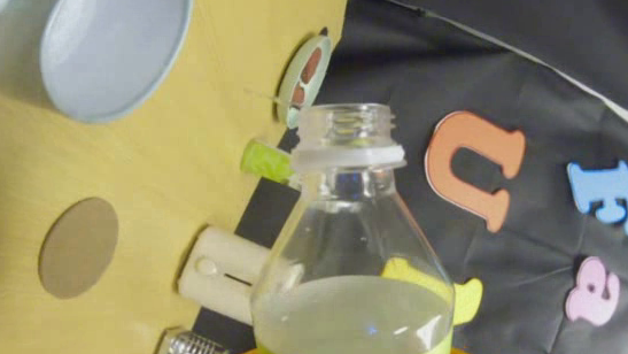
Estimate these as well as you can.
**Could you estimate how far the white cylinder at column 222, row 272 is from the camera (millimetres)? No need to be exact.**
Around 500 millimetres

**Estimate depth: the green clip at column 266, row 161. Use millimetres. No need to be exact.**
Around 607 millimetres

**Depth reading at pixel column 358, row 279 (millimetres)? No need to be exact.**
Around 91 millimetres

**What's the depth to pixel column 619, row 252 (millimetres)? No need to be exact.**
Around 894 millimetres

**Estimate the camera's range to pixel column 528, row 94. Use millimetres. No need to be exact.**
Around 987 millimetres

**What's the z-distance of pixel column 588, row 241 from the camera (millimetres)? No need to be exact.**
Around 892 millimetres

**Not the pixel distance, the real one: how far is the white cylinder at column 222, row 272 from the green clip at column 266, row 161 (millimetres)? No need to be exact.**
Around 219 millimetres

